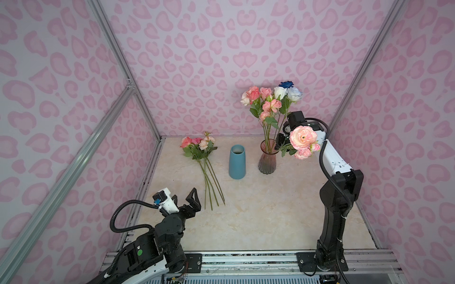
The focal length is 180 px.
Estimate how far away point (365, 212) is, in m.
0.931
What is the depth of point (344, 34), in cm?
79.9
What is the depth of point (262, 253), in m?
0.784
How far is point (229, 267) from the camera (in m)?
0.741
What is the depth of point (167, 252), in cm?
64.8
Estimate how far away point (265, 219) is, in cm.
87.4
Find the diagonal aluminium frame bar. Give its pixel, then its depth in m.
(55, 195), 0.527 m
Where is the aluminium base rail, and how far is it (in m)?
(197, 267), 0.734 m
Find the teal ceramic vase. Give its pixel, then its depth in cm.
(237, 163), 93.3 cm
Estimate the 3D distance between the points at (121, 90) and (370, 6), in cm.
117.3
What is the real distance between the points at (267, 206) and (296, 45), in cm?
80.2
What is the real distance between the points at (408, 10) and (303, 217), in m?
0.954
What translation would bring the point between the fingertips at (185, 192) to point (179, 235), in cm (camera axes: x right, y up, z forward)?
3.5, -8.0, -18.7
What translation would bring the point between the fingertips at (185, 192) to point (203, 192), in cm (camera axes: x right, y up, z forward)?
3.2, -5.9, 24.8
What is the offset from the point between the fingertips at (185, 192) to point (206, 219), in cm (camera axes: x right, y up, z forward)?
5.6, -17.8, 17.8
